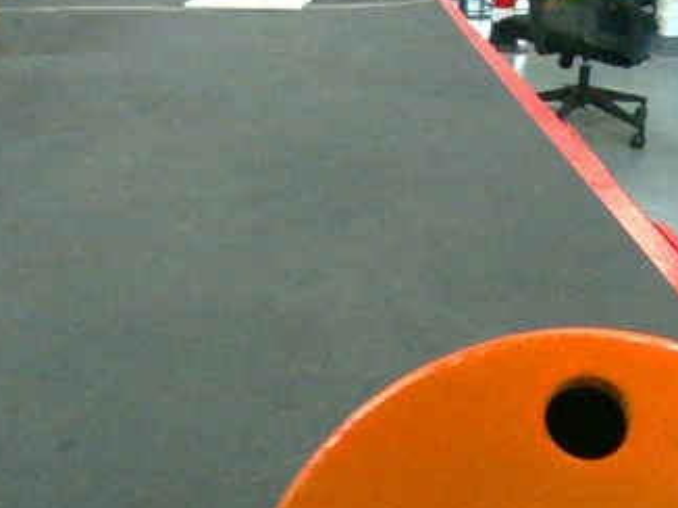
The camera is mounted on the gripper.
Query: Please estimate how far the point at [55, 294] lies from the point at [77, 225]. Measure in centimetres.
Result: 12.1 cm
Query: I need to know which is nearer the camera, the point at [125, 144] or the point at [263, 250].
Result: The point at [263, 250]
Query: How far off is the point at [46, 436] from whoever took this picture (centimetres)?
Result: 46.9 cm
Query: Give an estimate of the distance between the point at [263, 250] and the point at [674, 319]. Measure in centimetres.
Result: 31.6 cm
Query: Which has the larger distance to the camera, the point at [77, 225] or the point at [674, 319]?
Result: The point at [77, 225]
